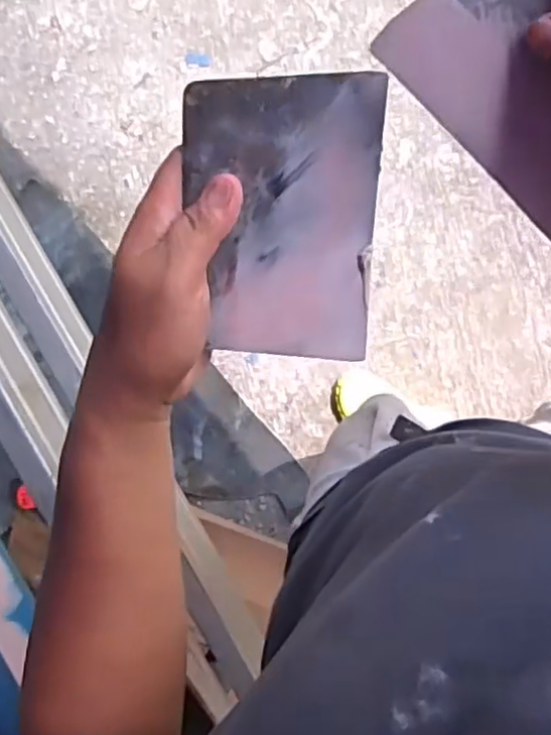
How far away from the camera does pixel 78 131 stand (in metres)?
1.599

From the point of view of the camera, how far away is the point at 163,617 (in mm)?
387

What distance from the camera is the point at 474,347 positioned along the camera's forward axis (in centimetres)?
143.5

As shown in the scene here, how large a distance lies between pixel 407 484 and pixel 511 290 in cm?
110.7

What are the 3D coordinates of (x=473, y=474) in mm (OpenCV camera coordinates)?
(122, 65, 407)

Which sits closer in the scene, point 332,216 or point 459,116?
point 459,116

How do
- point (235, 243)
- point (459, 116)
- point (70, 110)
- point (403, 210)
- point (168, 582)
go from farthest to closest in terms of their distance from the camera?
point (70, 110), point (403, 210), point (168, 582), point (235, 243), point (459, 116)

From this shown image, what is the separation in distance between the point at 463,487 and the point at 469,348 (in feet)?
3.586

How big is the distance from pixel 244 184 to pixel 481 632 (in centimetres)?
23.4

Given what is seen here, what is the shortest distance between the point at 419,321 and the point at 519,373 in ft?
0.783

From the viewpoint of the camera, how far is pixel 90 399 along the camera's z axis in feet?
1.114

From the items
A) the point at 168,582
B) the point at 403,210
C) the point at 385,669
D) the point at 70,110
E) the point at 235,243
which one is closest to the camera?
the point at 385,669

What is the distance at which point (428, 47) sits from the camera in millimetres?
288

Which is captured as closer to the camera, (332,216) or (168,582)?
(332,216)

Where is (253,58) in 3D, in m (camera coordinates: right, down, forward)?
(-0.049, -0.685, 1.493)

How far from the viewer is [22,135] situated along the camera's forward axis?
164.7 centimetres

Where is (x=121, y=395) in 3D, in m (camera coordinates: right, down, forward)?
(-0.077, 0.014, 0.332)

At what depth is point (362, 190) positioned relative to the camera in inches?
13.31

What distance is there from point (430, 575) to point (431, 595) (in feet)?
0.048

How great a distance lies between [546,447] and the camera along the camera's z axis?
0.437 meters

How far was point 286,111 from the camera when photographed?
32.5 centimetres

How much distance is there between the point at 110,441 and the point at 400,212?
47.60 inches

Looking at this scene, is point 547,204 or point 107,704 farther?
point 107,704
